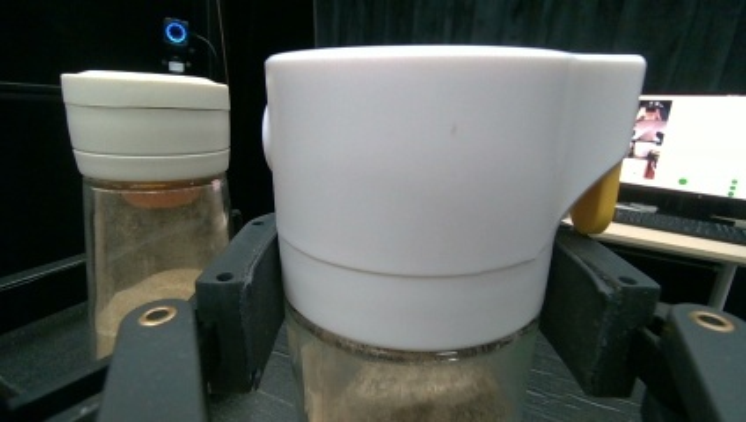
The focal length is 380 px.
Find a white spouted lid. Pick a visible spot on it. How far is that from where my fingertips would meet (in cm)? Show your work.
Where the fingertips would meet: at (402, 233), depth ≈ 11.2 cm
White spouted lid: at (423, 166), depth ≈ 5.8 cm
Forward = object depth − fingertip depth = 5.8 − 11.2 = -5.4 cm
Right of the fingertips ≈ -0.1 cm
Down from the fingertips ≈ -1.3 cm
Distance = √(forward² + right² + down²) = √((-5.4)² + (-0.1)² + (-1.3)²) = 5.6 cm
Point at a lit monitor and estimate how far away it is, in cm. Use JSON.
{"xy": [687, 150], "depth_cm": 182.2}
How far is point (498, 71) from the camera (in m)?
0.054
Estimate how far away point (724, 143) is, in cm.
174.3
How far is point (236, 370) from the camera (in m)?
0.074
